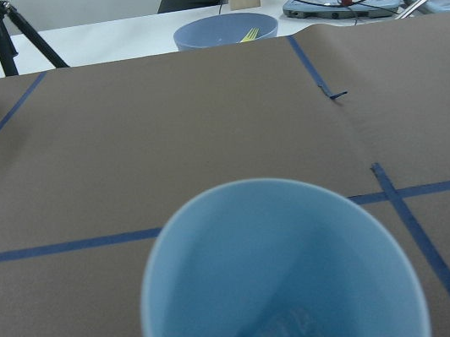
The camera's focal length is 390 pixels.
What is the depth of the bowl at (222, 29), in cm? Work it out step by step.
Actual size ~ 19.7 cm
Opposite edges: (173, 37), (277, 21)
Size in the image = sqrt((277 - 173)**2 + (37 - 21)**2) = 105 px
Distance = focal length * actual size / size in the image = 390 * 19.7 / 105 = 73.2 cm
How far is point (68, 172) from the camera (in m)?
0.389
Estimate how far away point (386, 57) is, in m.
0.529
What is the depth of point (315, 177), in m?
0.338
